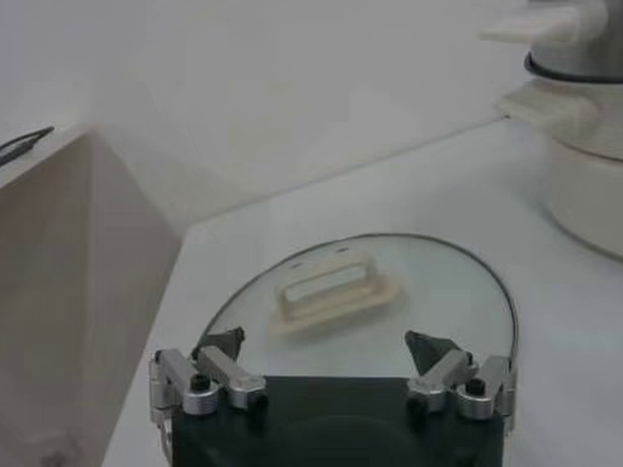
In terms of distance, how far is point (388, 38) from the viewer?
0.572 m

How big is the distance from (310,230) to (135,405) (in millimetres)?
276

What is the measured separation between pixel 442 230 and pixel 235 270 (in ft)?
0.796

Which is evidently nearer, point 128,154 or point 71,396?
point 128,154

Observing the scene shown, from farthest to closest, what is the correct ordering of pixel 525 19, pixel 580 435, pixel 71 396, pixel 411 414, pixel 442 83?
pixel 71 396 > pixel 442 83 > pixel 525 19 > pixel 580 435 > pixel 411 414

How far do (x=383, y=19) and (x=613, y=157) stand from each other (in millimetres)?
374

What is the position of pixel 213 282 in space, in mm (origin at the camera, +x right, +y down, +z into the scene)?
(-117, 58, 498)

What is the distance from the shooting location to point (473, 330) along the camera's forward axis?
32.1 cm

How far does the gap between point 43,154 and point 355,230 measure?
0.370m

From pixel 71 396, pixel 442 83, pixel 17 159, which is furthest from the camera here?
pixel 71 396

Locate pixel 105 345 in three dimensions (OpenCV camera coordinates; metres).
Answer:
(-0.379, 0.207, 0.764)

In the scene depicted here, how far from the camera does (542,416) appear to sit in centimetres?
25.4

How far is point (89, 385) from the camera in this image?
80.2cm

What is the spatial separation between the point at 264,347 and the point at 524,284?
0.752 feet

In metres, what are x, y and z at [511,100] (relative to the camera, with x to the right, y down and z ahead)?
(0.163, -0.108, 0.339)

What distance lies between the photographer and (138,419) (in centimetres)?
34.8

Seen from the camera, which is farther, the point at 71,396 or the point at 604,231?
the point at 71,396

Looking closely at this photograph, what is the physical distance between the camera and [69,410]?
826 millimetres

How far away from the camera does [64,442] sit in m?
0.863

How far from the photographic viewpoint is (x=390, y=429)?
0.135 meters

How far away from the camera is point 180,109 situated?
59.1cm

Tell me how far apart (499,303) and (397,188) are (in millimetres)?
249

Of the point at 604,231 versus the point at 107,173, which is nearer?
the point at 604,231
